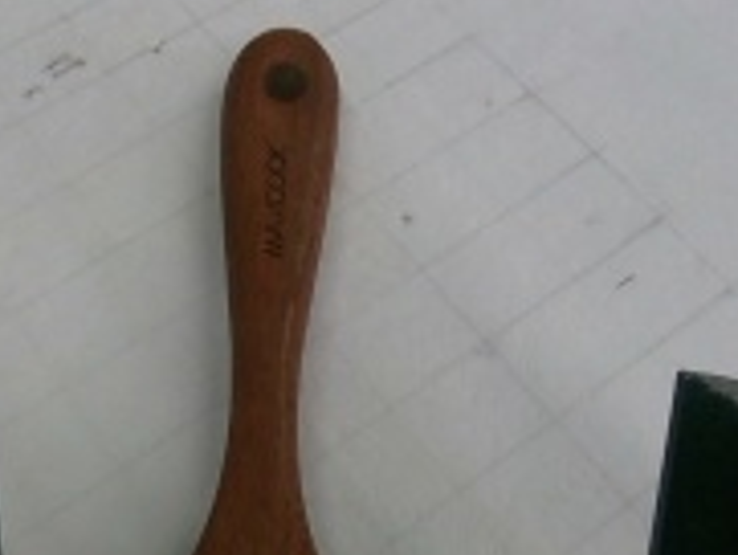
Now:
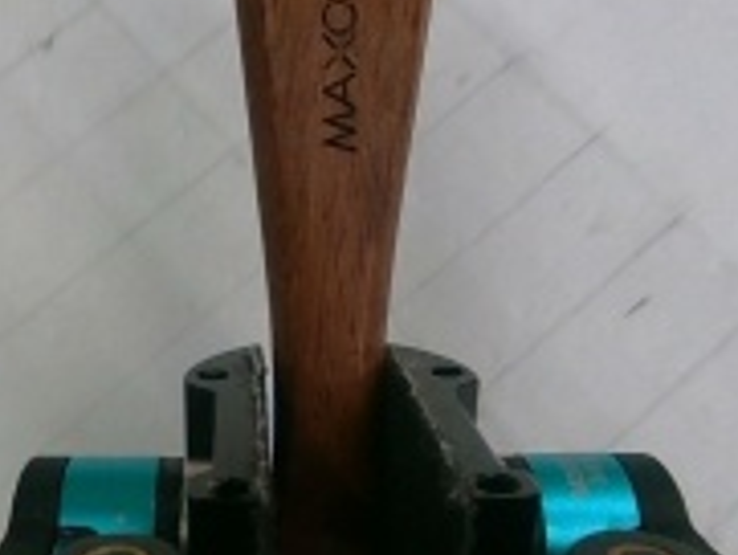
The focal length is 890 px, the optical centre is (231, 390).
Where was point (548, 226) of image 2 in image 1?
[554, 215]
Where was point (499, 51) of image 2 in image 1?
[519, 85]
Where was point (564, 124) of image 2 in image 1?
[569, 142]
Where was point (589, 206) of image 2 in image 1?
[587, 203]
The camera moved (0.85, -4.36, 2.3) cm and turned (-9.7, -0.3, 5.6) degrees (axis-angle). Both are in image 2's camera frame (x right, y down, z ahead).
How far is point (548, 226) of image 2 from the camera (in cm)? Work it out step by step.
Match in image 1: (554, 215)
Lens distortion: small
Corrected for the turn = (554, 215) rotated by (9.7, 0.3, -5.6) degrees = (549, 18)
Disparity in y = 18 - 226 = -208 px
Pixels from centre = 18 - 390 = -372 px
Depth = (focal length * move down - pixels from centre * move ahead) / disparity = (890 * (-4.36) - (-372) * 2.3) / (-208) = (-3880.4 - (-855.6)) / (-208) = -3024.8 / (-208) = 14.5 cm
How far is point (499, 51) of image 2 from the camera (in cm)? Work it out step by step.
Match in image 1: (519, 85)
Lens distortion: small
Corrected for the turn = (519, 85) rotated by (9.7, 0.3, -5.6) degrees = (506, -126)
Disparity in y = -126 - 51 = -177 px
Pixels from centre = -126 - 390 = -516 px
Depth = (focal length * move down - pixels from centre * move ahead) / disparity = (890 * (-4.36) - (-516) * 2.3) / (-177) = (-3880.4 - (-1186.8)) / (-177) = -2693.6 / (-177) = 15.2 cm
